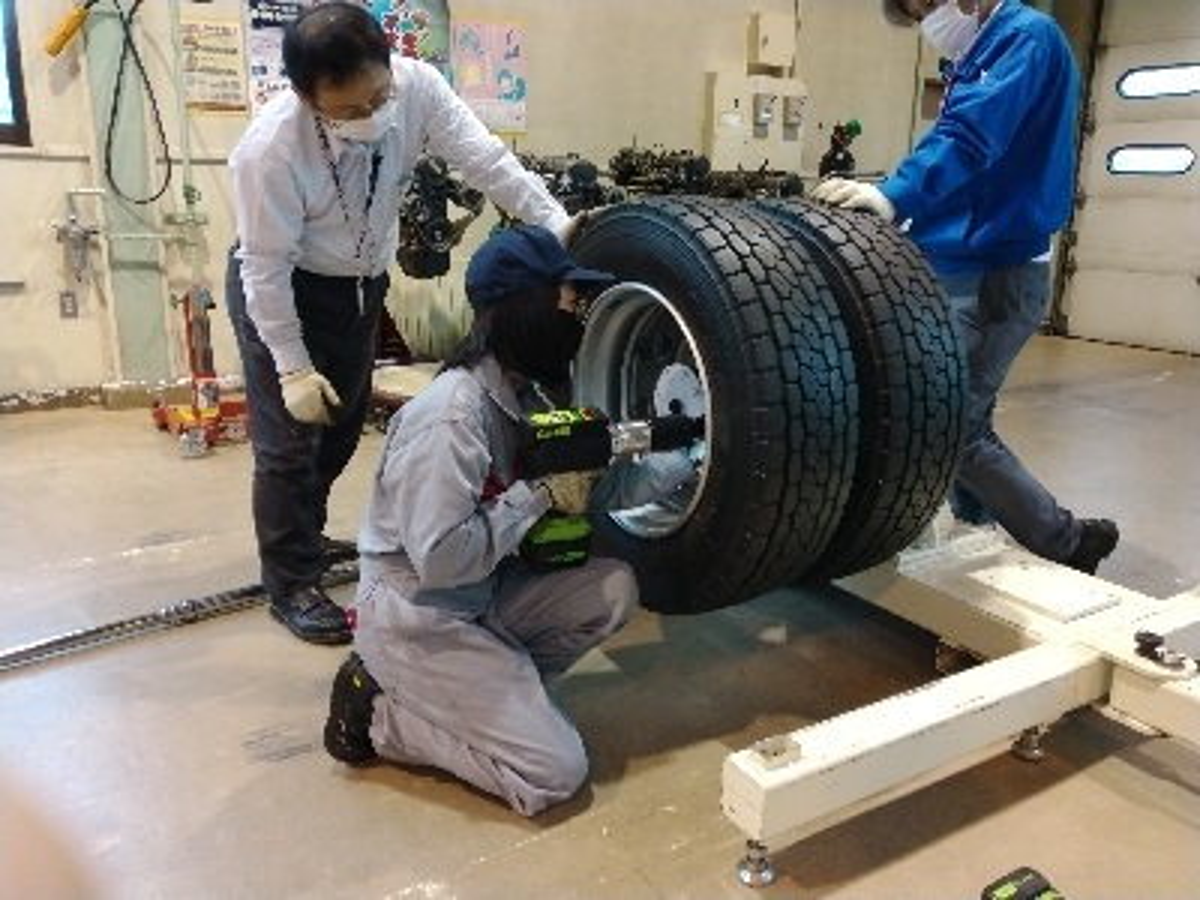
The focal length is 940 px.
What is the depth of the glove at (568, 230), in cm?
236.0
